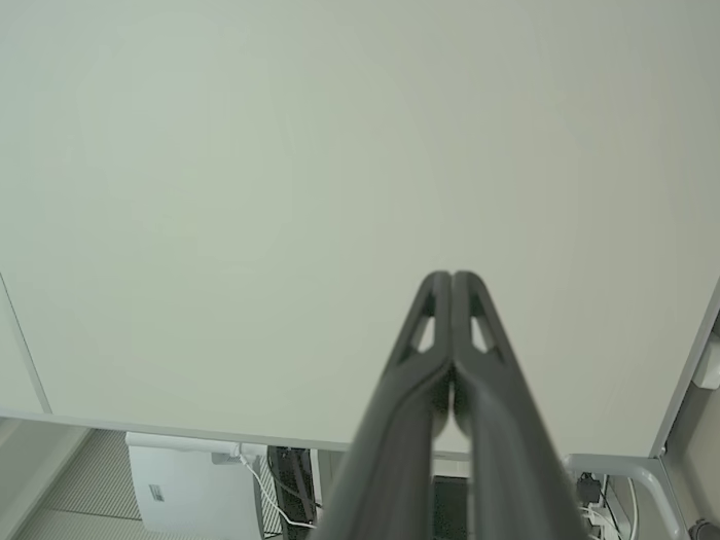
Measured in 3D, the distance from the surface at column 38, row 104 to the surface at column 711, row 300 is one hundred three centimetres.
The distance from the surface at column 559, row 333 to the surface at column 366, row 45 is fifty-three centimetres.
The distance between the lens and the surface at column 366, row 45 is sixty-four centimetres.
